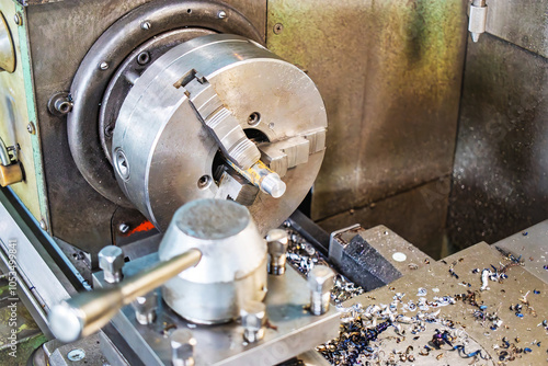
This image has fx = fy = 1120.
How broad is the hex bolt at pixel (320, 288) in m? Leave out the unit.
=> 0.019
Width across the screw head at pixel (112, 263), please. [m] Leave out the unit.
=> 0.020
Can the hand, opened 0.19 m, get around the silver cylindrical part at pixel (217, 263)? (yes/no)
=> yes
